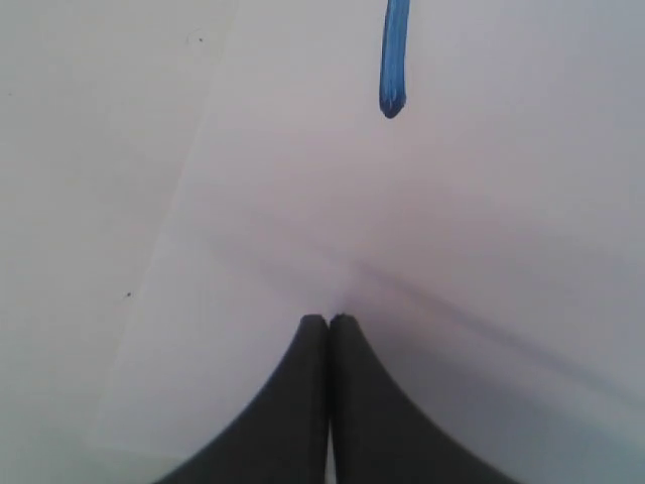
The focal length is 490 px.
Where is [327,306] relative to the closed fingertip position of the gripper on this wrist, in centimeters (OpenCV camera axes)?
(0.0, -0.7, 2.1)

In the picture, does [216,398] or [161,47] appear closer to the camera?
[216,398]

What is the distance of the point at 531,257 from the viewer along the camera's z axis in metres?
0.142

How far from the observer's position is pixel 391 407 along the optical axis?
0.078 meters

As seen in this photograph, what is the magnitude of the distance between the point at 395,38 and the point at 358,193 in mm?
71

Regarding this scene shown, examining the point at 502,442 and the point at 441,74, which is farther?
the point at 441,74

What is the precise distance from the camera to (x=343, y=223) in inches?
6.03

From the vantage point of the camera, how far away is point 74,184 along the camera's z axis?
0.562 ft

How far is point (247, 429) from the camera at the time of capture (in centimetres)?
7.2

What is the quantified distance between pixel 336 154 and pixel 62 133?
0.332 ft

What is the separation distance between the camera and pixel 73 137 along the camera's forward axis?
0.596 feet

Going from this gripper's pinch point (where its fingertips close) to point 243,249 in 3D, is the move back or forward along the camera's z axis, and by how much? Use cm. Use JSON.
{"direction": "forward", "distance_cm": 3.2}

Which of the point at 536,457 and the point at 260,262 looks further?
the point at 260,262

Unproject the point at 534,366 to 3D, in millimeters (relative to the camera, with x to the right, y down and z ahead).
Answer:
(54, 37, 126)

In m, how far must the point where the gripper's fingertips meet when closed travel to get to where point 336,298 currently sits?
0.023

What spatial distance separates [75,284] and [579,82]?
17.9cm

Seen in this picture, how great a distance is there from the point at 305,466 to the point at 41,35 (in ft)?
0.715

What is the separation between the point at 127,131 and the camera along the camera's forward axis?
18.1cm

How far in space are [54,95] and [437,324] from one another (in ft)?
0.542

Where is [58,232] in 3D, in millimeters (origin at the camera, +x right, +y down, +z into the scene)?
(-85, 4, 162)

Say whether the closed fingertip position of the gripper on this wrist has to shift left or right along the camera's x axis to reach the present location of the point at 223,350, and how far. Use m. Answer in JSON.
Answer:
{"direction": "left", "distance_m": 0.029}

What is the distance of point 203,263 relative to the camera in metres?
0.151

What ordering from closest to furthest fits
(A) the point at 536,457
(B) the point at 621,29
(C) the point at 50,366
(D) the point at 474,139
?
(A) the point at 536,457
(C) the point at 50,366
(D) the point at 474,139
(B) the point at 621,29

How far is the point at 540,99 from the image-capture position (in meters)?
0.171

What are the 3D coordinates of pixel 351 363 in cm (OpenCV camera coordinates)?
(0.6, 2.7, 9.2)

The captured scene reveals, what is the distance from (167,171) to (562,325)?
0.130m

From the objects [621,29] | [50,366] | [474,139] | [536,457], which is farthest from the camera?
[621,29]
